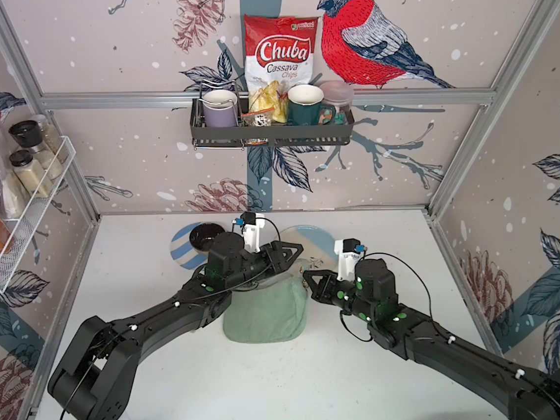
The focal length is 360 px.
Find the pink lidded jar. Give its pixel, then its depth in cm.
(338, 95), 86.0 cm
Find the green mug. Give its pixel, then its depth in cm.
(306, 104), 81.3 cm
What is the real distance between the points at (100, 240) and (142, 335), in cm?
76.6
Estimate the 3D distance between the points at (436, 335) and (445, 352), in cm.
3.6
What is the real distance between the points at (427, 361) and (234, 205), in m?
0.836
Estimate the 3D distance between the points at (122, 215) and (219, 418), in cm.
76.4
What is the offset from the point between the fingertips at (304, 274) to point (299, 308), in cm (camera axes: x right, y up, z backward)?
-1.9, -7.0, 4.2
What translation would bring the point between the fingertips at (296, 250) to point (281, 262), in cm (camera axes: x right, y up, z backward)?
-4.2, -2.2, 7.3
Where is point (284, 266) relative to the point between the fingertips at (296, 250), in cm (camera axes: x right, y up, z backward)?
-3.6, -3.1, 7.4
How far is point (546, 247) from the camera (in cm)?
81.6
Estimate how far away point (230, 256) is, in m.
0.649
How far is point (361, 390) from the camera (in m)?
0.854
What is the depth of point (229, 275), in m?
0.669
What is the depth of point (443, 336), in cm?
56.4
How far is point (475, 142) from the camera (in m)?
1.040
